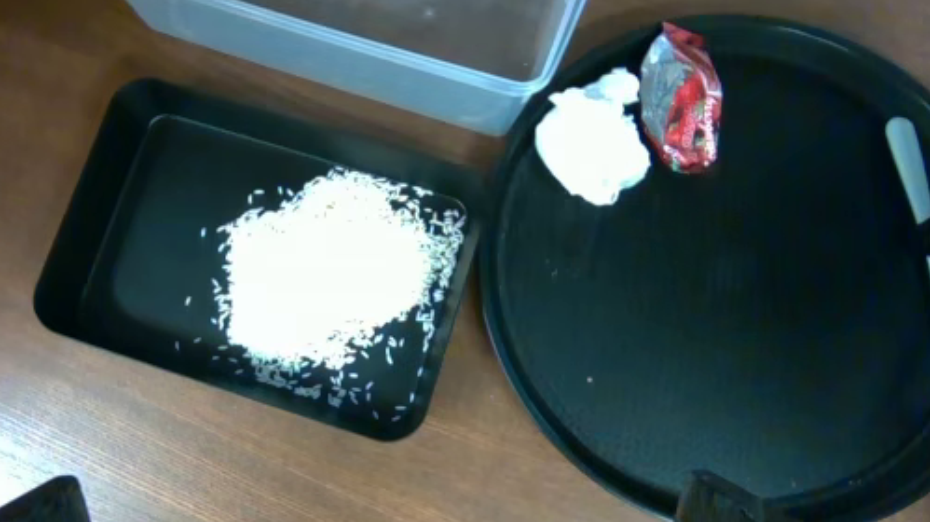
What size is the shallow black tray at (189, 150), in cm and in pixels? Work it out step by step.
Physical size ≈ 27.5 cm
Opposite edges: (73, 196), (455, 314)
Apparent size = √((455 − 73)² + (314 − 196)²) = 400 px
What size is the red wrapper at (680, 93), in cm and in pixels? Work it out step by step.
Physical size ≈ 9.7 cm
Opposite edges: (675, 170), (685, 30)
Apparent size = √((685 − 675)² + (170 − 30)²) = 140 px
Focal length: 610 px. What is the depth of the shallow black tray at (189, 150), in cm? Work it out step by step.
Depth = focal length × physical size / apparent size = 610 × 27.5 / 400 = 41.9 cm
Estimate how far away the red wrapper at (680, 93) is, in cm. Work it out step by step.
Depth = focal length × physical size / apparent size = 610 × 9.7 / 140 = 42.3 cm
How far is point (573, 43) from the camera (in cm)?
45.8
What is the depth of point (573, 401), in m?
0.413
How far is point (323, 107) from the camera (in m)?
0.452
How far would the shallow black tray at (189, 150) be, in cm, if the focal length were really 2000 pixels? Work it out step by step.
Depth = focal length × physical size / apparent size = 2000 × 27.5 / 400 = 137.5 cm
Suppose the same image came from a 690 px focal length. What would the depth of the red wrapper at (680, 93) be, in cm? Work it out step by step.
Depth = focal length × physical size / apparent size = 690 × 9.7 / 140 = 47.8 cm
